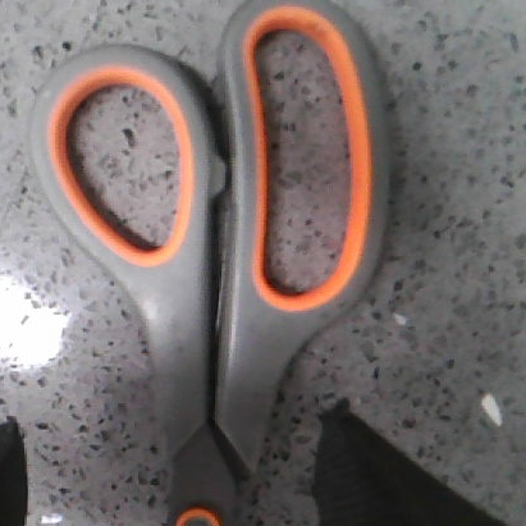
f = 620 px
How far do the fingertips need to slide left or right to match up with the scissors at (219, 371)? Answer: right: 0.010 m
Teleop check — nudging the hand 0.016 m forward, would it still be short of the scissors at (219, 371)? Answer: yes
